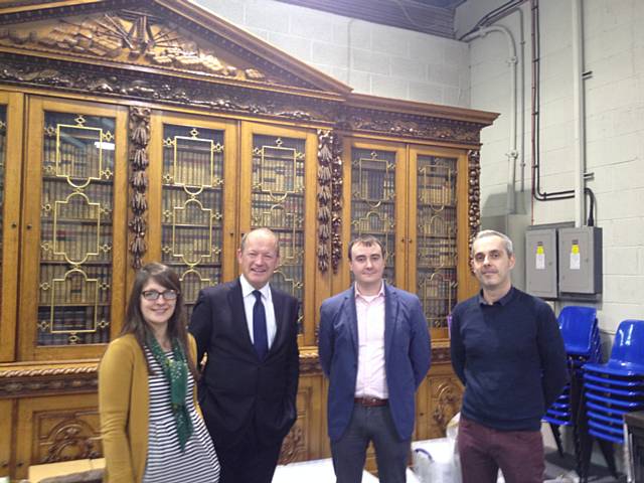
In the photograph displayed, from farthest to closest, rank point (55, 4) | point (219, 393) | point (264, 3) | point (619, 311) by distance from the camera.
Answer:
point (264, 3) > point (619, 311) > point (55, 4) > point (219, 393)

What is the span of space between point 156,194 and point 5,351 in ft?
3.70

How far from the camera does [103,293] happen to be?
2.96 m

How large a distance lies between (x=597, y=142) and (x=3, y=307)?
385 centimetres

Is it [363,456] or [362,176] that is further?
[362,176]

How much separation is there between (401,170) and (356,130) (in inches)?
17.3

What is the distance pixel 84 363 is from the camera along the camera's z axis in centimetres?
284

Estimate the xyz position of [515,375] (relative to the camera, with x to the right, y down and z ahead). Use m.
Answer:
(0.72, 0.50, 1.96)

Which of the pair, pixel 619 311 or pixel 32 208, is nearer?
pixel 32 208

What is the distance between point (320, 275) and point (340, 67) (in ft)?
6.62

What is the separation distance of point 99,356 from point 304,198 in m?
1.54

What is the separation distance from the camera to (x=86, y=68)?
9.48 ft

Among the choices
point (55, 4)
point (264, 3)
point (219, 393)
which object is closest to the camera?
point (219, 393)

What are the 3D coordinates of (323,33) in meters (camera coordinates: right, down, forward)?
(0.01, -1.75, 4.43)

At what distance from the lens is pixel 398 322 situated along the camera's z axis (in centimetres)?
231

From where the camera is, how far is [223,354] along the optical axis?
2062mm

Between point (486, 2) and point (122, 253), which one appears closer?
point (122, 253)

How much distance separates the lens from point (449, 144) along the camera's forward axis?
153 inches

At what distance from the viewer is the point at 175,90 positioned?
308 cm

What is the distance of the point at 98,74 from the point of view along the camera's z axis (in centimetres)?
292

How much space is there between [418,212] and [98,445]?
2495mm

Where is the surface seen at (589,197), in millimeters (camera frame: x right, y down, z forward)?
(1886, -309, 3713)

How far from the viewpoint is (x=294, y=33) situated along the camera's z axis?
4324 millimetres
